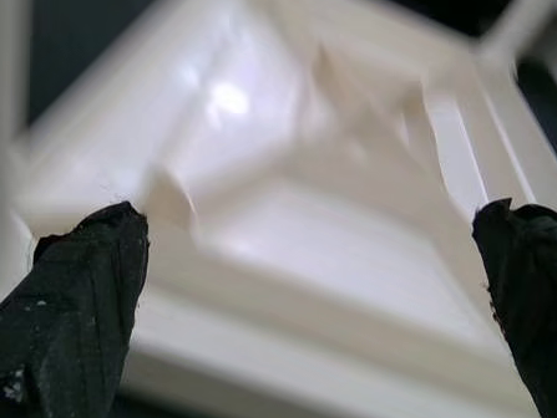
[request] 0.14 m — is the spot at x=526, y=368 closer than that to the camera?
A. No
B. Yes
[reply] B.
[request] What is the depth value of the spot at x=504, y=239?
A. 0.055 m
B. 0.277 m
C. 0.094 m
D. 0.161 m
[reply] C.
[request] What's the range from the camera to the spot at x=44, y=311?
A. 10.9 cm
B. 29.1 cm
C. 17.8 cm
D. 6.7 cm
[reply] D.
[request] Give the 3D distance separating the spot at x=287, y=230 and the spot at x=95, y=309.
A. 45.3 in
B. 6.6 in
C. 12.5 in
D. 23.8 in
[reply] B.
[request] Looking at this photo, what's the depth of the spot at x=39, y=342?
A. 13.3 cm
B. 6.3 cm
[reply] B.
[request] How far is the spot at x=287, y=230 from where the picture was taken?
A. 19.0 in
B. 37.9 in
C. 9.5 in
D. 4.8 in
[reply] C.
